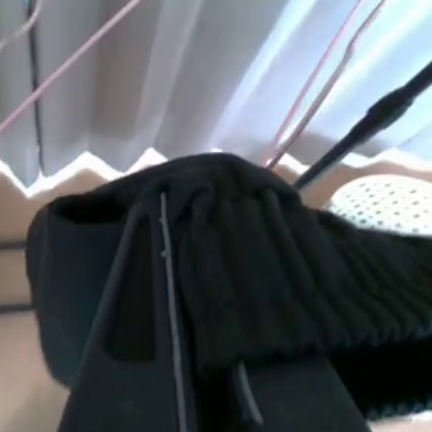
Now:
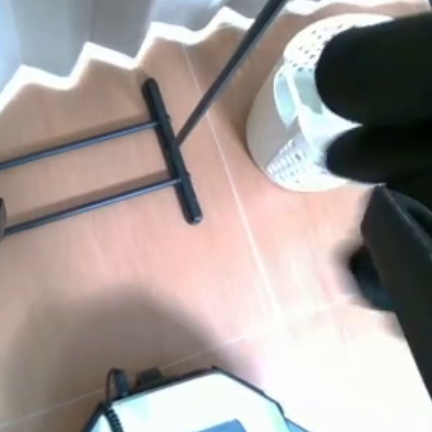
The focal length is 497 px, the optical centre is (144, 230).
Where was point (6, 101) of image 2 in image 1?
[62, 179]
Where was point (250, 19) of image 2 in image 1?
[305, 165]
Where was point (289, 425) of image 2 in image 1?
out of view
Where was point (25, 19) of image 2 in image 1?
[101, 119]
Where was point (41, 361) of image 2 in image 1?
out of view
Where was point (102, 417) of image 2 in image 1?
out of view
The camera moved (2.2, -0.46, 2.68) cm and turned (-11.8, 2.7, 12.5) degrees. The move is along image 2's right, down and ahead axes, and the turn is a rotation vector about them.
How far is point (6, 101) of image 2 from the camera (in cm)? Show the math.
Same point in image 1: (62, 179)
Lens distortion: small
With the camera's turn undone = (62, 179) rotated by (11.8, -2.7, -12.5) degrees = (13, 95)
Shift in x = 13 - 6 = 7 px, too small to triangulate
Depth ≈ 128.3 cm
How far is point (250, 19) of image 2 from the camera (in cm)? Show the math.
Same point in image 1: (305, 165)
Lens distortion: small
With the camera's turn undone = (305, 165) rotated by (11.8, -2.7, -12.5) degrees = (258, 26)
Shift in x = 258 - 250 = 8 px, too small to triangulate
Depth ≈ 139.7 cm
